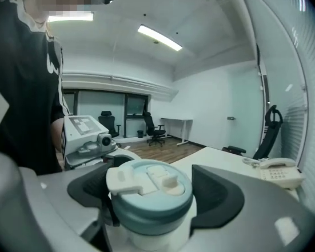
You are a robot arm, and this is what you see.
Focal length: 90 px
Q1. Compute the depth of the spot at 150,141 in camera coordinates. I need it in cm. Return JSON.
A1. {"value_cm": 312.3}

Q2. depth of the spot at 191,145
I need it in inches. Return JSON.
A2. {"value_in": 110.4}

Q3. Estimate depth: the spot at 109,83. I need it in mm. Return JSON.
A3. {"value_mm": 2177}

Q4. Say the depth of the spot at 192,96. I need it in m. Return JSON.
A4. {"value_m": 2.771}

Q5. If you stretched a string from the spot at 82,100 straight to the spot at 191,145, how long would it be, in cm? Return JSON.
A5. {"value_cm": 387.0}

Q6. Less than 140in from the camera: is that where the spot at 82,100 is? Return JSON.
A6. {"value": true}

